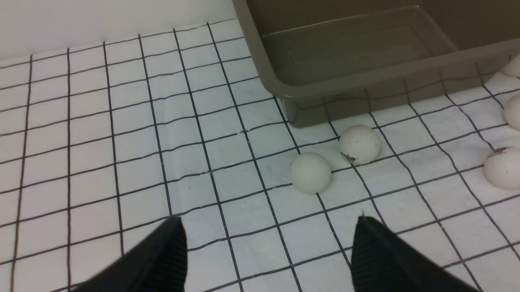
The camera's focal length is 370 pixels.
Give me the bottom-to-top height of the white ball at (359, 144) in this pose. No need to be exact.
About 0.04 m.

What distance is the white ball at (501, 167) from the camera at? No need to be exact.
About 0.35 m.

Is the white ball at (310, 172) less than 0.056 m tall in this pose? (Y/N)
Y.

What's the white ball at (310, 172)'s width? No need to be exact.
About 0.04 m.

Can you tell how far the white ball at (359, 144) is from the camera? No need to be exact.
About 0.36 m.

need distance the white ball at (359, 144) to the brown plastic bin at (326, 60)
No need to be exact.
About 0.16 m.

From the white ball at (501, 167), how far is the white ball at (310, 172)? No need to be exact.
About 0.18 m.

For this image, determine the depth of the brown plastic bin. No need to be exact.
About 0.47 m.

